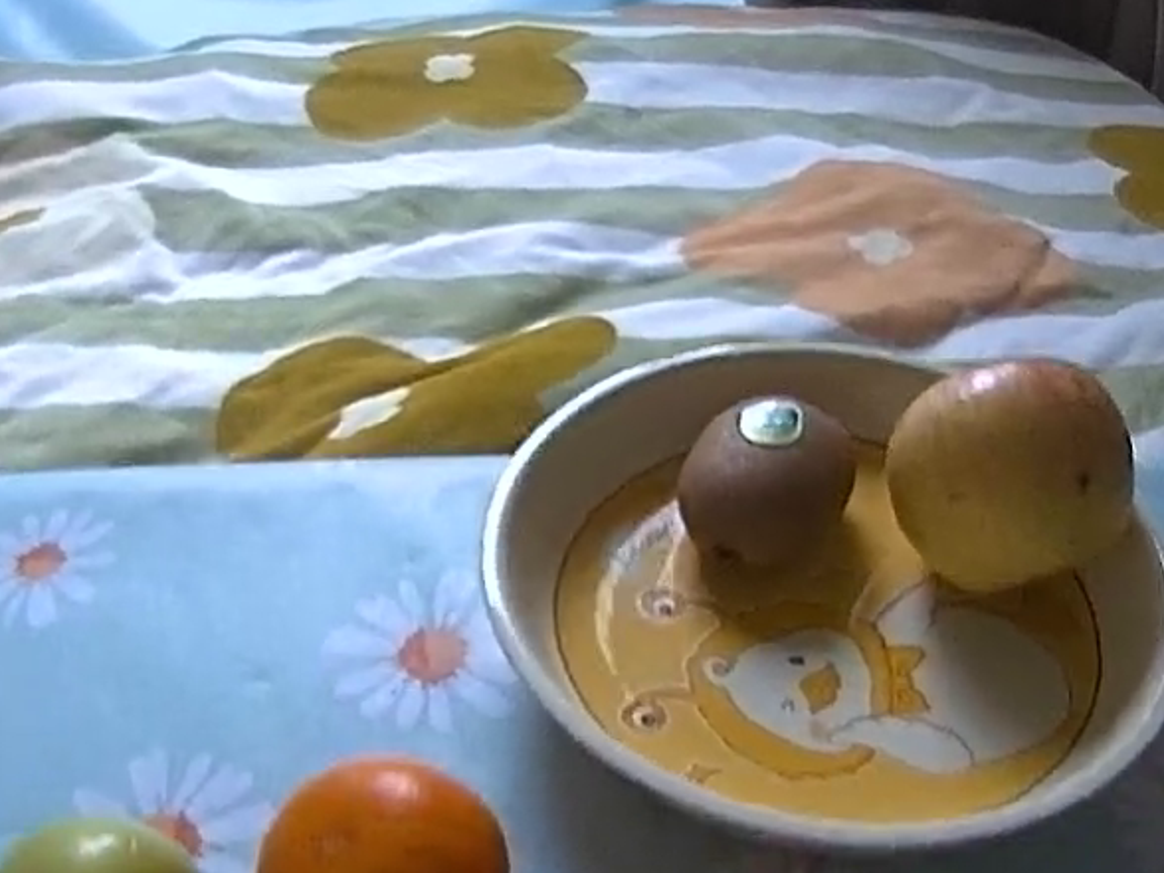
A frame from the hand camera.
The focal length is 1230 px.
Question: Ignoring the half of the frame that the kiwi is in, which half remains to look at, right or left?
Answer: left

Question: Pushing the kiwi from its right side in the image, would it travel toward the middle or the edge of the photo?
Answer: the middle

